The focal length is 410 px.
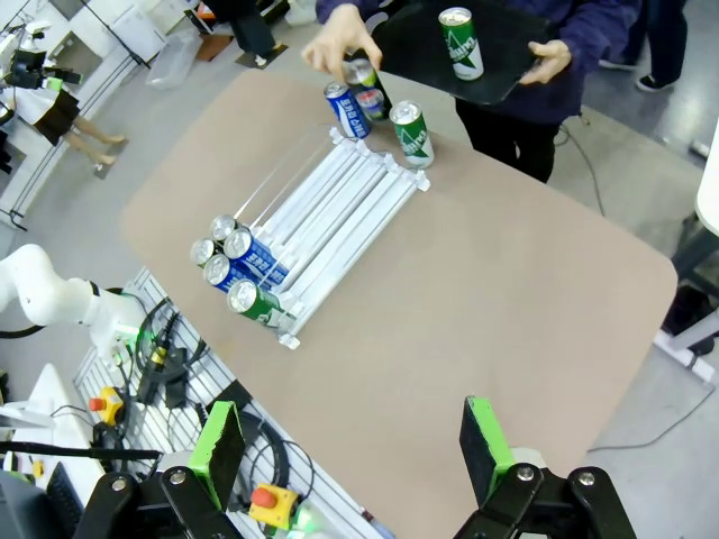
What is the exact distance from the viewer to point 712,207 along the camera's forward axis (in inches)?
20.85

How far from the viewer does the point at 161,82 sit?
2.80 metres

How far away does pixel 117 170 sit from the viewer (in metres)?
2.79

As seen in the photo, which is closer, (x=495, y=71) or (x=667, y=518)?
(x=495, y=71)

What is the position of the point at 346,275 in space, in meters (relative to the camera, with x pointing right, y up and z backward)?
(-0.025, 0.008, -0.707)

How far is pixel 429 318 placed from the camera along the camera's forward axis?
63.5 centimetres

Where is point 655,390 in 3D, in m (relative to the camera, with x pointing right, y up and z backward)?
(1.070, -0.398, -1.179)

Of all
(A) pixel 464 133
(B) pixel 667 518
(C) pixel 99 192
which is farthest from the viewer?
(C) pixel 99 192

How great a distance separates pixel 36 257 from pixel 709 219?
1352mm

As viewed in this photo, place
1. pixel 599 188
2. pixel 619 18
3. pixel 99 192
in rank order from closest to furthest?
1. pixel 619 18
2. pixel 599 188
3. pixel 99 192

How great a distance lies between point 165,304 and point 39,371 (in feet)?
7.79

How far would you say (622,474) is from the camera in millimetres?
1122

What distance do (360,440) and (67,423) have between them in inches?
36.42

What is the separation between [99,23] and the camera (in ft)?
9.18

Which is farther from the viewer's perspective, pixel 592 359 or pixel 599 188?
pixel 599 188

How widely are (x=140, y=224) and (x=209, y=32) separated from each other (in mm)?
2895

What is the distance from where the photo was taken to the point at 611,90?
1.63 m

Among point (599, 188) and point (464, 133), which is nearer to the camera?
point (599, 188)

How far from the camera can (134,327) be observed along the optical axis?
98.1 cm

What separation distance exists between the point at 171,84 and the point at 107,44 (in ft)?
3.96

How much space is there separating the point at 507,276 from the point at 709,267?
4.063 feet

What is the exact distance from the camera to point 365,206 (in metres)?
0.74

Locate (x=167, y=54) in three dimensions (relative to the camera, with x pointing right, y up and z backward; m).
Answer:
(-1.694, 1.987, -2.937)
